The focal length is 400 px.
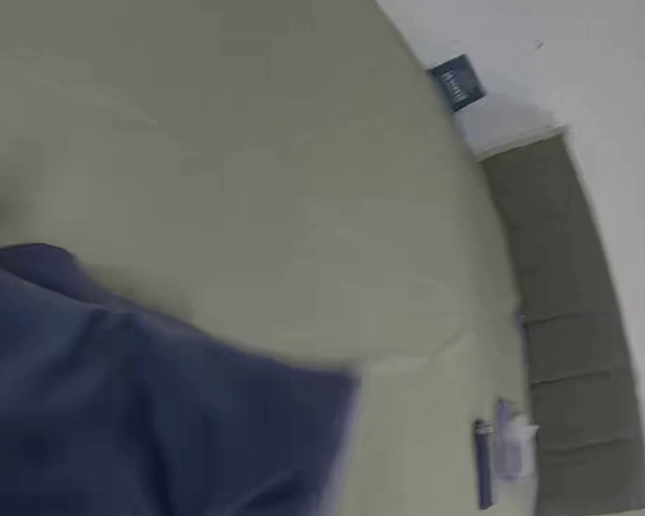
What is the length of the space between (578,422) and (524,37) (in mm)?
1057

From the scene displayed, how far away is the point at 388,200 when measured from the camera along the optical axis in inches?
19.86

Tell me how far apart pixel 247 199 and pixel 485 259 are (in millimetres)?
741

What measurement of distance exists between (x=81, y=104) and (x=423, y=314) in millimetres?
434

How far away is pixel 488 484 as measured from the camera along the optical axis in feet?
1.820

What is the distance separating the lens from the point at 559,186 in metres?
1.073

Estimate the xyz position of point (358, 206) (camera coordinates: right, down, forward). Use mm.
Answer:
(36, -55, 424)

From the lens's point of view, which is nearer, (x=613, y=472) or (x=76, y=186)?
(x=76, y=186)

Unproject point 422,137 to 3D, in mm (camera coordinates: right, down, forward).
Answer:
(181, -238, 746)

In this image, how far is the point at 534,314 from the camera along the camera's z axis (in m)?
0.916

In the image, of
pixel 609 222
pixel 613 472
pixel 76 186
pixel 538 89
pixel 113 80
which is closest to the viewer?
pixel 76 186

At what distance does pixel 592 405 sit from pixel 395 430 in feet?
2.224

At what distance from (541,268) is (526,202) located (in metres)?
0.239

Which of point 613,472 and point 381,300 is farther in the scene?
point 613,472

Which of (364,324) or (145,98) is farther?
(364,324)

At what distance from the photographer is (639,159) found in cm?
124.3

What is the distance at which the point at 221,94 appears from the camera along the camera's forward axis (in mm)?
286

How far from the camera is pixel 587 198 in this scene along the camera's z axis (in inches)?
39.77

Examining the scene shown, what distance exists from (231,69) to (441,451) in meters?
0.472

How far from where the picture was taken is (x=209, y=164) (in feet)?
0.847

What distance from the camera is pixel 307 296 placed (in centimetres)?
30.6

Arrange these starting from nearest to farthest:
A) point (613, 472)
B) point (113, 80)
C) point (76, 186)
1. point (76, 186)
2. point (113, 80)
3. point (613, 472)

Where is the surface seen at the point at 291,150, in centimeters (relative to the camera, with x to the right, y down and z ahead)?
(-2.8, -9.3, 34.6)
